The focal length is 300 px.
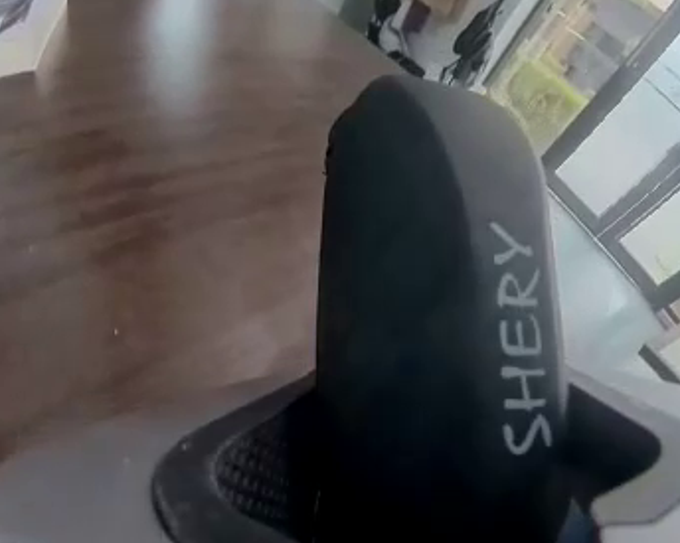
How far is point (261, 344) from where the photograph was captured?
192mm

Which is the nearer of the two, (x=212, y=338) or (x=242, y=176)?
(x=212, y=338)

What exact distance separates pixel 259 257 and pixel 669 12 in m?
2.846

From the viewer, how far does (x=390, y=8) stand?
6.789 ft

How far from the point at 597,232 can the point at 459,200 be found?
2.808 metres

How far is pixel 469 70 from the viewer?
5.885ft

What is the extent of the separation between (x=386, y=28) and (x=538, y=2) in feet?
4.574

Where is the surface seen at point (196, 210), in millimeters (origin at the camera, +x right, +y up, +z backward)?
(-109, 43, -227)

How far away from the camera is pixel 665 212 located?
4.534ft

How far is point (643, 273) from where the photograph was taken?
66.67 inches

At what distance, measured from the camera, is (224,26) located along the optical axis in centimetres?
41.1

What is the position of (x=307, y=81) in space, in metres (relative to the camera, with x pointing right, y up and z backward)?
(-0.060, 0.260, -0.381)

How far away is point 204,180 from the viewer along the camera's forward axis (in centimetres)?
24.3

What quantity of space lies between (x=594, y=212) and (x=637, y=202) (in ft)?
1.281

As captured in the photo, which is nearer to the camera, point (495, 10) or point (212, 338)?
point (212, 338)

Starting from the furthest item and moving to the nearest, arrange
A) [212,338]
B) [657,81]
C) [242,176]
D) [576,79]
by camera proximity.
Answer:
[576,79]
[657,81]
[242,176]
[212,338]

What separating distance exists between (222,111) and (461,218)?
307mm

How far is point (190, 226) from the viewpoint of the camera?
21.9 cm

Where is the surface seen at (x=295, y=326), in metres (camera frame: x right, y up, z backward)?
(-0.029, -0.036, -0.203)

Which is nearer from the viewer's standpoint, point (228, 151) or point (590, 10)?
point (228, 151)

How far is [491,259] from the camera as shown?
0.257 ft

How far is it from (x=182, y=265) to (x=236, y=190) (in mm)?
78

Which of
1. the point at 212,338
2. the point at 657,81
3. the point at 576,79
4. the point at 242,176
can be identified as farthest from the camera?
the point at 576,79
